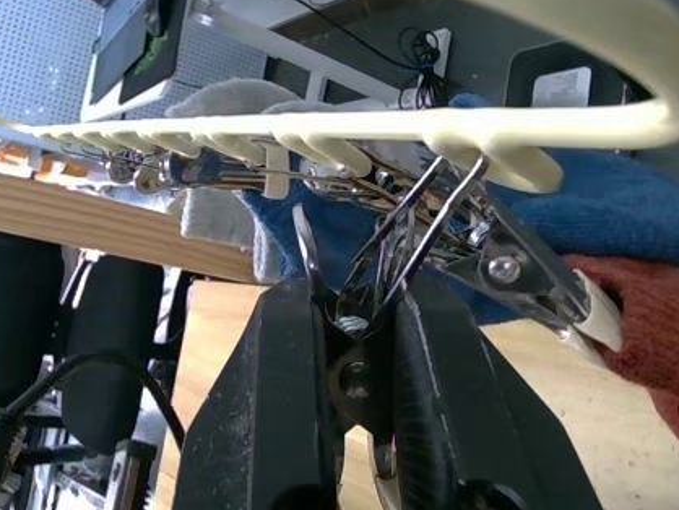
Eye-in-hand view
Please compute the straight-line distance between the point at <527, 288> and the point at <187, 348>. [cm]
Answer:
61.0
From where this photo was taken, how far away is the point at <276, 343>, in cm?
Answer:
7.5
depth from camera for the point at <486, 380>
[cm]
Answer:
7.2
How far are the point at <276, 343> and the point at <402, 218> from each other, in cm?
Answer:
3.0
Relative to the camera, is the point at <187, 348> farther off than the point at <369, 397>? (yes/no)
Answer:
yes
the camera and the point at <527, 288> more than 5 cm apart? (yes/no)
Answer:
yes
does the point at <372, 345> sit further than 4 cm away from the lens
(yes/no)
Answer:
yes
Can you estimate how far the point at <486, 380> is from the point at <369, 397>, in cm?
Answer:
2.2
